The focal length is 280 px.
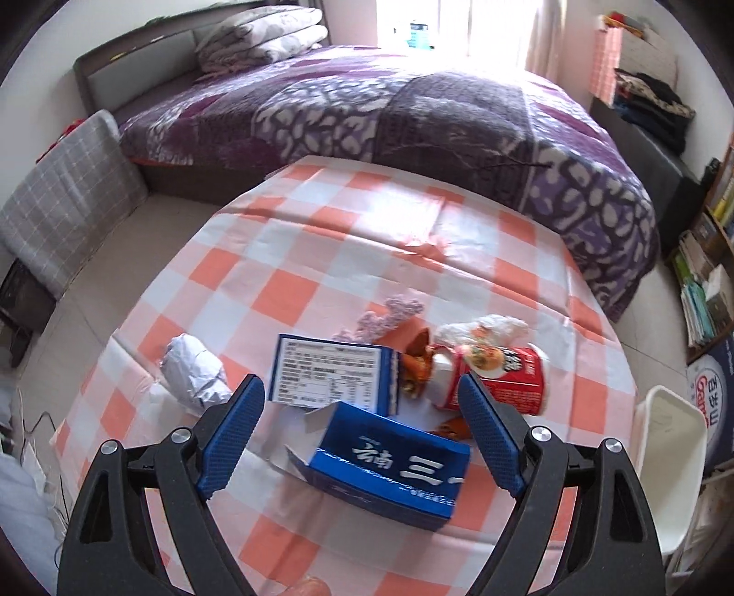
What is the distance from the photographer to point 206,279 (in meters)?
0.30

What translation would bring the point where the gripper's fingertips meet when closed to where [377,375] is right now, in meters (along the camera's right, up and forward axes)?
(0.013, -0.021, 0.085)

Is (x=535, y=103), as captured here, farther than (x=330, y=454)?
Yes

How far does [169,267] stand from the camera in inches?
12.56

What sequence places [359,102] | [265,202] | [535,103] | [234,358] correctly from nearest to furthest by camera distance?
[234,358] → [265,202] → [359,102] → [535,103]

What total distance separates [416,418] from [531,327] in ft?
0.49

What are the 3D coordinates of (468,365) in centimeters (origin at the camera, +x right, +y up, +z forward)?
(7.6, -4.4, 18.9)

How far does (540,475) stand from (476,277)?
0.827 ft

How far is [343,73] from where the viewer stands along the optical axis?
0.58 m

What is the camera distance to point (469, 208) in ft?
1.16

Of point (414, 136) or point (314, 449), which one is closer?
point (314, 449)

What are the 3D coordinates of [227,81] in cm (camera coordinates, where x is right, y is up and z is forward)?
(-59.2, 98.1, 84.9)

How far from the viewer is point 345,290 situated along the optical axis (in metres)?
0.28

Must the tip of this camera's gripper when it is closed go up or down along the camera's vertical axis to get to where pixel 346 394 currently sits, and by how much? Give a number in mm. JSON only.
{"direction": "down", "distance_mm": 35}

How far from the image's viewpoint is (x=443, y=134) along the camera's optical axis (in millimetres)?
371

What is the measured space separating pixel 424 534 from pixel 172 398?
0.26 metres

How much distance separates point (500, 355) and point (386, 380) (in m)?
0.09

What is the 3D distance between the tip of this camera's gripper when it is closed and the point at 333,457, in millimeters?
82

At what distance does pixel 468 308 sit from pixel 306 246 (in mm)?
189

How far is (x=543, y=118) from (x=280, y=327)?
63.3 cm

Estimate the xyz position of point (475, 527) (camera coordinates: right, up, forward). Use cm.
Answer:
(9.1, -17.8, 15.8)

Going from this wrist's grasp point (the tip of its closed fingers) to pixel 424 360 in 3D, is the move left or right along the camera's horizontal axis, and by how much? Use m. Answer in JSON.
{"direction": "right", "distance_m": 0.051}

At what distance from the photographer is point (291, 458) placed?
0.640 ft

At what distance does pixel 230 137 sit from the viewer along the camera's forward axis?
0.53m

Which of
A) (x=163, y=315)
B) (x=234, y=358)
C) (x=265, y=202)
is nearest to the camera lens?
(x=234, y=358)

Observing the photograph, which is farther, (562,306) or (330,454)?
(562,306)

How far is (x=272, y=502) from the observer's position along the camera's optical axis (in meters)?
0.18
